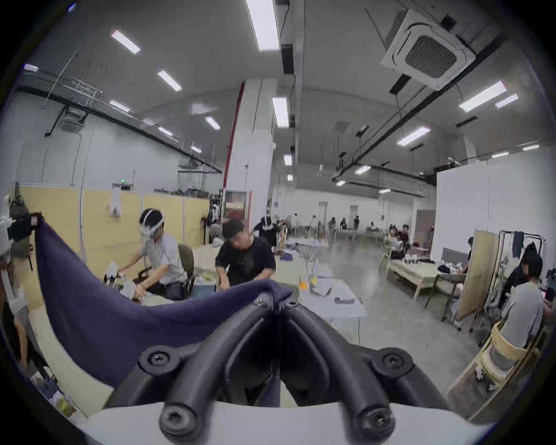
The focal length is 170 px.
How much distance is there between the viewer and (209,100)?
476.6 centimetres

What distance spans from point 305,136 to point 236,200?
5.645 m

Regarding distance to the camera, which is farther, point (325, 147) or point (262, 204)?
point (325, 147)

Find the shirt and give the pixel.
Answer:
(117, 325)

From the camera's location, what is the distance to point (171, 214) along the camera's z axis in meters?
2.514

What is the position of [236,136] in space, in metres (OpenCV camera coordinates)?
(-1.120, -2.347, 4.038)

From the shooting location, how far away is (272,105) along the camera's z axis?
3.934 m

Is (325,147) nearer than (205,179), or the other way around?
(325,147)

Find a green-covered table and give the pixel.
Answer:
(71, 374)

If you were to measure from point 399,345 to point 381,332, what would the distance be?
1.038 feet

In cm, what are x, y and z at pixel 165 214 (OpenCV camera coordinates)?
(-186.9, -13.5, 235.3)

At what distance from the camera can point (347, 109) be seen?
4663mm

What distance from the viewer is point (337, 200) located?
9059 millimetres

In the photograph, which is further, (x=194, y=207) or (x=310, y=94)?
(x=310, y=94)

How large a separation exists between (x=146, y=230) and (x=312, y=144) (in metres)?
8.837

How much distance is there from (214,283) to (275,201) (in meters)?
7.544

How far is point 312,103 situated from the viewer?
185.48 inches

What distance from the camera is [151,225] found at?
1.108 m

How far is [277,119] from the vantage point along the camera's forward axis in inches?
133.08
